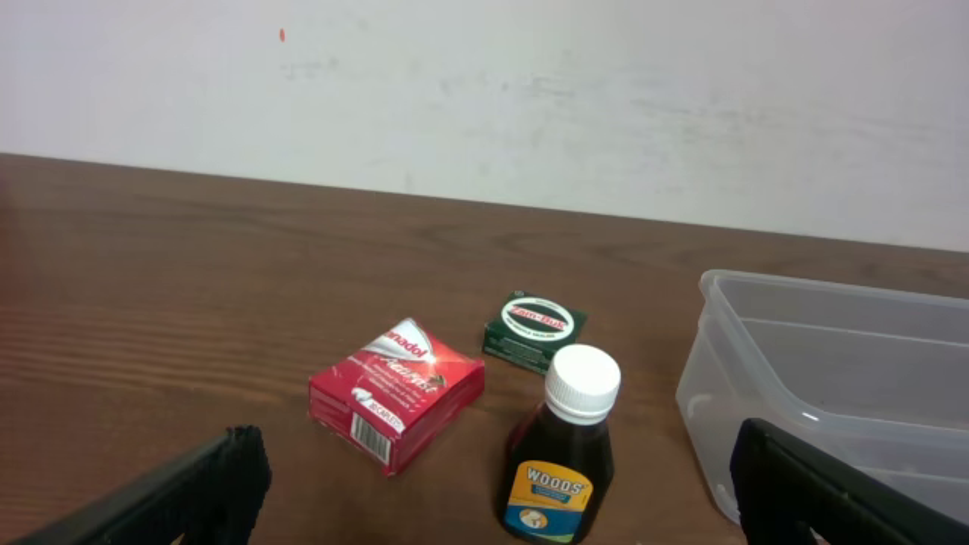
Q: Find the left/right offset of the white cap at x=583, y=376 relative to the tips of the gripper. In inches, please.
A: 1.6 inches to the right
Q: How much farther forward along the tool axis is the dark bottle at x=556, y=477 than the fingertips? In inches, please.
A: 3.5 inches
Q: How far forward along the tool axis does the red box at x=388, y=395 sit relative to the gripper's fingertips? In inches, please.
A: 5.9 inches
Q: From the tips of the fingers, how far forward along the approach axis is the dark green Zam-Buk ointment box at x=536, y=326? In inches, please.
A: 9.6 inches
Q: Tool tip moves 2 inches along its heading. Still short of the white cap at x=583, y=376 afterwards? Yes or no?
A: yes
Q: What two moves in the plane at right angles to the fingers would put the TCP in line with the dark bottle at x=556, y=477? In inches, please.
A: 1.2 inches to the right, then 4.3 inches down
Q: How big is the sideways gap from the hand to the red box at x=388, y=395, and which way? In inches, please.
A: 2.2 inches to the left
